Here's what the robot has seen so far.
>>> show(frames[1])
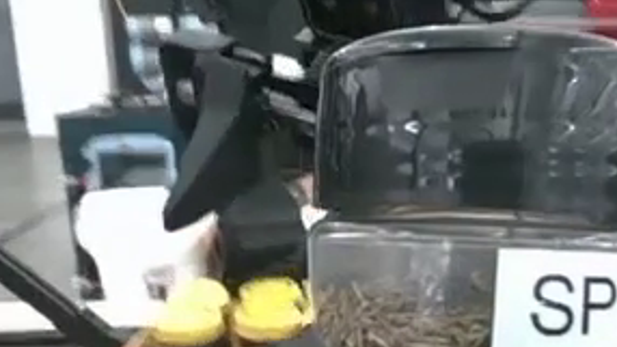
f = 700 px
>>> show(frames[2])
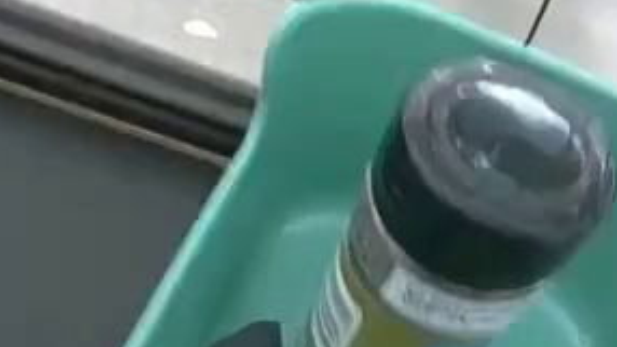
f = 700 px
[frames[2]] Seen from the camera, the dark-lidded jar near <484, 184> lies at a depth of twelve centimetres.
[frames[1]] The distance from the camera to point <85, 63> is four hundred seventy-five centimetres.
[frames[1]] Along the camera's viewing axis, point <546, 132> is eight centimetres out.
